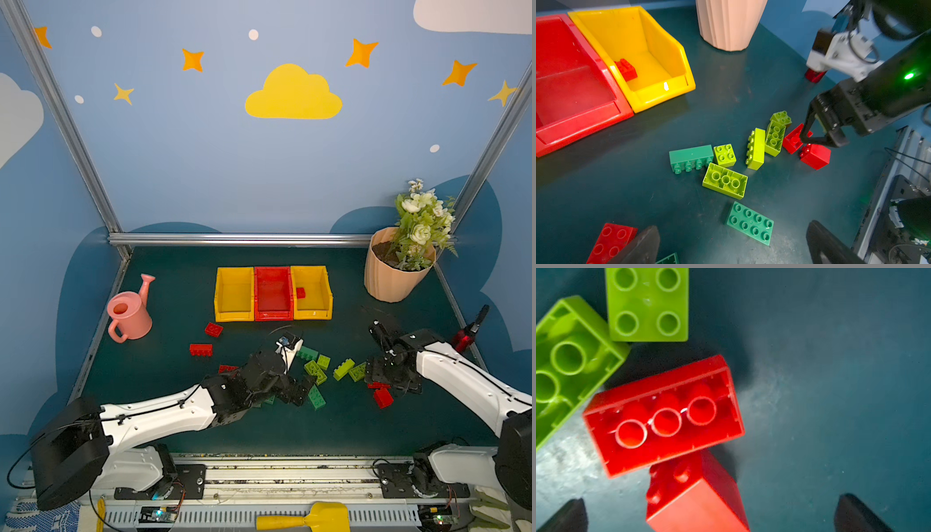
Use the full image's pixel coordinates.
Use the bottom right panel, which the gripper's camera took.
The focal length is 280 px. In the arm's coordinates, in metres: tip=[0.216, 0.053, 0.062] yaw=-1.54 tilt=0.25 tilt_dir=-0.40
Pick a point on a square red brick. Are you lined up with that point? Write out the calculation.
Square red brick: at (698, 520)
Spot straight below the gripper: (704, 476)
Offset right in the picture ≈ -0.003 m
Offset up in the picture ≈ -0.020 m
Picture right, in the arm's axes = (cos(yaw), sin(yaw)) = (cos(-1.54), sin(-1.54)) = (0.031, -1.000)
Picture up, in the arm's axes = (-sin(yaw), cos(yaw)) = (1.000, 0.031)
Move = offset right × picture right + offset up × picture up = -0.003 × (0.031, -1.000) + (-0.020) × (1.000, 0.031) = (-0.020, 0.002) m
New position = tip + move = (0.216, 0.053) + (-0.020, 0.002) = (0.196, 0.055) m
Distance to move = √((-0.020)² + 0.002²) = 0.02010 m
Lined up (within 0.02 m)? 0.02010 ≥ 0.02, so no
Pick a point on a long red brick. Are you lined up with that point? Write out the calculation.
Long red brick: at (663, 415)
Spot straight below the gripper: (704, 476)
Offset right in the picture ≈ -0.018 m
Offset up in the picture ≈ 0.024 m
Picture right, in the arm's axes = (cos(yaw), sin(yaw)) = (cos(-1.54), sin(-1.54)) = (0.031, -1.000)
Picture up, in the arm's axes = (-sin(yaw), cos(yaw)) = (1.000, 0.031)
Move = offset right × picture right + offset up × picture up = -0.018 × (0.031, -1.000) + 0.024 × (1.000, 0.031) = (0.023, 0.019) m
New position = tip + move = (0.216, 0.053) + (0.023, 0.019) = (0.239, 0.072) m
Distance to move = √(0.023² + 0.019²) = 0.030 m
Lined up (within 0.02 m)? 0.030 ≥ 0.02, so no
